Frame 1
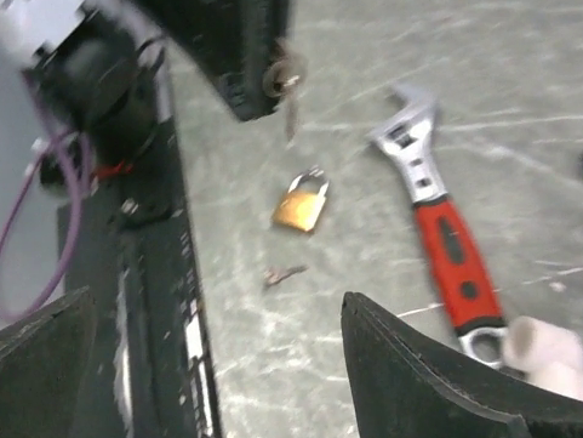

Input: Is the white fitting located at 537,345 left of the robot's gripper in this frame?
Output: No.
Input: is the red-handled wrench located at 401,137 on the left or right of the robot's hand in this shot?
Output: Right.
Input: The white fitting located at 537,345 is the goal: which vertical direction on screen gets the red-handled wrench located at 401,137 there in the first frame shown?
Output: Down.
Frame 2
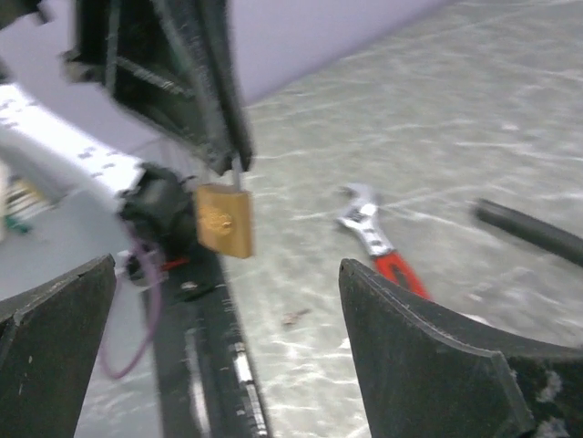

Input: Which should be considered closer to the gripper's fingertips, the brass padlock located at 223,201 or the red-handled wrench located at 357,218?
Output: The brass padlock.
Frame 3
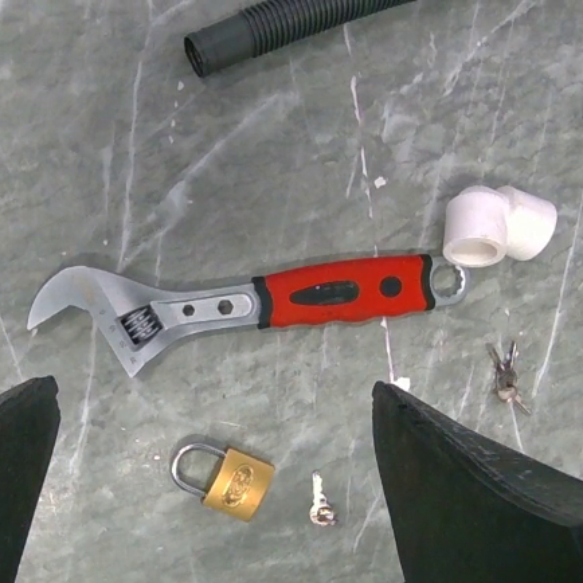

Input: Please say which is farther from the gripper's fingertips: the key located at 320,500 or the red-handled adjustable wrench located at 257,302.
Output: The key.
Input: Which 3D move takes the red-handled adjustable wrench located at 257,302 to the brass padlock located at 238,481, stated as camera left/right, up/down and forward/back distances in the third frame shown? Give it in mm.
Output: Left: 10 millimetres; down: 103 millimetres; forward: 10 millimetres.
